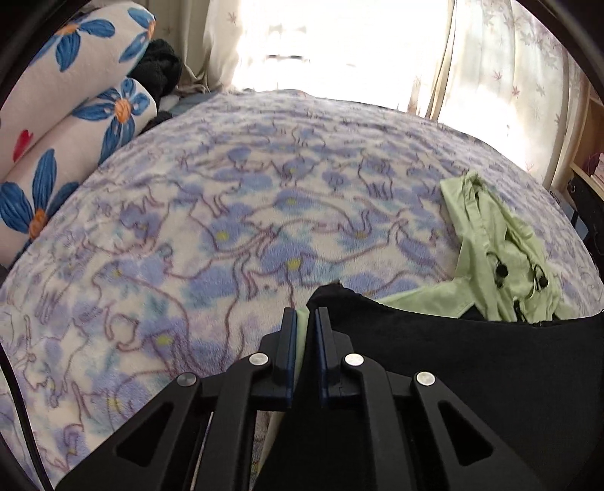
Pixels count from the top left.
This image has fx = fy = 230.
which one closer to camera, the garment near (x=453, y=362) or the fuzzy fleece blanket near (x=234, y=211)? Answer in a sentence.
From the camera's viewpoint, the closer of the garment near (x=453, y=362) and the fuzzy fleece blanket near (x=234, y=211) is the garment.
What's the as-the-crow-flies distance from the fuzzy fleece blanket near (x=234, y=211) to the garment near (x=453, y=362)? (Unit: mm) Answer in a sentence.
In the real scene, the fuzzy fleece blanket near (x=234, y=211) and the garment near (x=453, y=362) are separated by 258mm, point to point.
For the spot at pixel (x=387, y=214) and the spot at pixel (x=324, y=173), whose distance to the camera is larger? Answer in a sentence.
Measured from the camera, the farther of the spot at pixel (x=387, y=214) and the spot at pixel (x=324, y=173) is the spot at pixel (x=324, y=173).
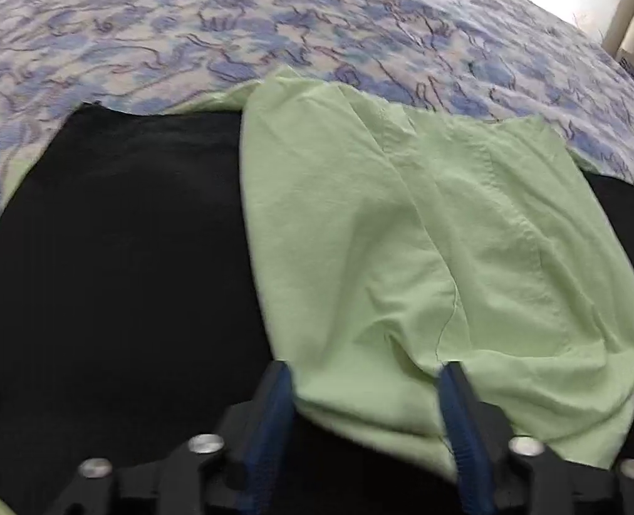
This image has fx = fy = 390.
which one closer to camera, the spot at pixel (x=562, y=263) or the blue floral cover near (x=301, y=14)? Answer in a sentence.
From the camera's viewpoint, the closer of the spot at pixel (x=562, y=263) and the blue floral cover near (x=301, y=14) is the spot at pixel (x=562, y=263).
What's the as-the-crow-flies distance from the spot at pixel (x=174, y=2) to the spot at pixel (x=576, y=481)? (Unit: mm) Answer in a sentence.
In the real scene, the spot at pixel (x=174, y=2) and the spot at pixel (x=576, y=481) are separated by 553mm, point to point.
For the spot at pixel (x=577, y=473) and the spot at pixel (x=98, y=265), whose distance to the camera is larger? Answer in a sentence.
Measured from the camera, the farther of the spot at pixel (x=577, y=473) and the spot at pixel (x=98, y=265) is the spot at pixel (x=98, y=265).
